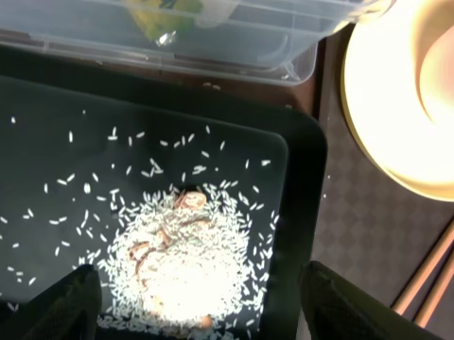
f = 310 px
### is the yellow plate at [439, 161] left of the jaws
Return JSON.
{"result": false}

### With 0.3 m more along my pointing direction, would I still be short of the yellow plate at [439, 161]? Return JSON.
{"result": false}

